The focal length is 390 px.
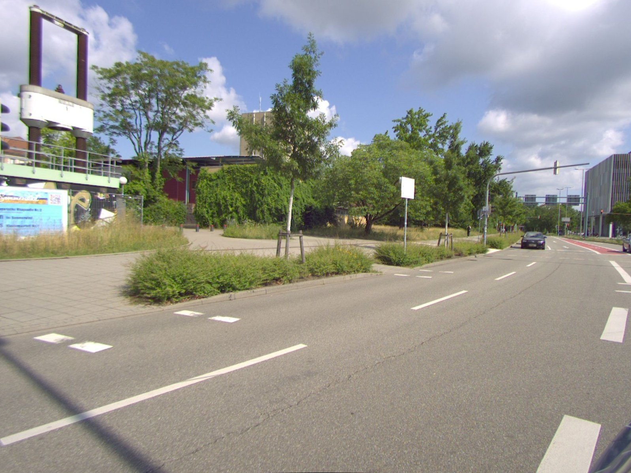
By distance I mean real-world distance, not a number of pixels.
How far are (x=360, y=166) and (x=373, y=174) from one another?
3661mm

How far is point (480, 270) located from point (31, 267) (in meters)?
13.5

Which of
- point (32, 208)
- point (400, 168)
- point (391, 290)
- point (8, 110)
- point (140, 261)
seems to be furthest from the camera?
point (400, 168)

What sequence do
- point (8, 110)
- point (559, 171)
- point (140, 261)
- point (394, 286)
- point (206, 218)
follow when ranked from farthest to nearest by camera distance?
1. point (206, 218)
2. point (559, 171)
3. point (394, 286)
4. point (140, 261)
5. point (8, 110)

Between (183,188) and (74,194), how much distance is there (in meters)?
43.7

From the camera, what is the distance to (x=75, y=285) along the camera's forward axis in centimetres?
809

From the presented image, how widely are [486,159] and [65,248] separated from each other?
7998 centimetres

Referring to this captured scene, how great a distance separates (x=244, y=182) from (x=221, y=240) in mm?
15629

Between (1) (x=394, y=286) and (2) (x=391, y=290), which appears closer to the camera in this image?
(2) (x=391, y=290)

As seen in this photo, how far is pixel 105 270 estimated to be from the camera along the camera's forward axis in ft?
32.2

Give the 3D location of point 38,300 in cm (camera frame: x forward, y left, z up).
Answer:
(686, 477, -106)

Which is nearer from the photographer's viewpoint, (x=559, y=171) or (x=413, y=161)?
(x=559, y=171)

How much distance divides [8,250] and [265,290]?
790cm

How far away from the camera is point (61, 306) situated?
6.56 meters

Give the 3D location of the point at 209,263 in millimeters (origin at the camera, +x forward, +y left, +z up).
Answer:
(7952, 2128, -532)

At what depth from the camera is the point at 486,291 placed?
939 cm

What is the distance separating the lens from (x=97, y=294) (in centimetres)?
753

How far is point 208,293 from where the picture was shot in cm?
768

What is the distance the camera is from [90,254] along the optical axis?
1214 centimetres

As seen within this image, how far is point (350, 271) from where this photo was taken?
11.8 meters

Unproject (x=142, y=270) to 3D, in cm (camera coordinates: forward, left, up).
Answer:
(760, 332, -62)

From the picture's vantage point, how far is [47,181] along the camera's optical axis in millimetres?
14694

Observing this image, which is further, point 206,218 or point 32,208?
point 206,218
